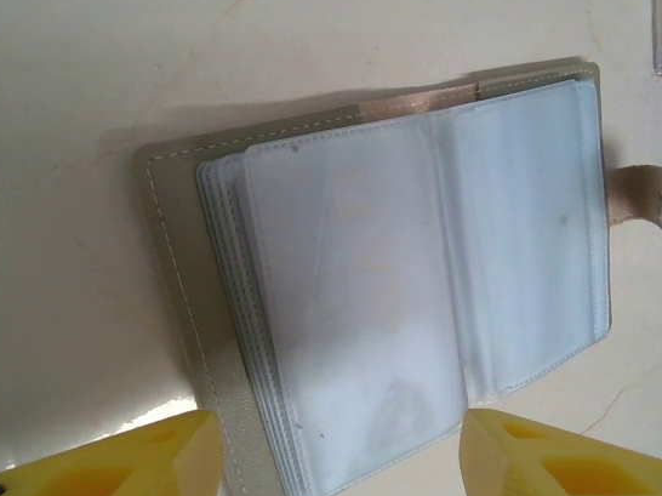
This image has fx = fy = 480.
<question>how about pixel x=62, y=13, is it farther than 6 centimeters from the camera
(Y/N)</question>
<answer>Y.</answer>
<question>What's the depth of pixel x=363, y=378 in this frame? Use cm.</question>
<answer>Close to 12.6 centimeters.</answer>
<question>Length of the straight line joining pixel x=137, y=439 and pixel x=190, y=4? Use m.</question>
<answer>0.091 meters or so.</answer>
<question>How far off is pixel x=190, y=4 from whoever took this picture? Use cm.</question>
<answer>It's about 10.7 centimeters away.</answer>
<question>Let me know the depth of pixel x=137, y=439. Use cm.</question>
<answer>About 7.7 centimeters from the camera.</answer>
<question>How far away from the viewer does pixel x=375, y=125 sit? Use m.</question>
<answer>That's 0.119 meters.</answer>
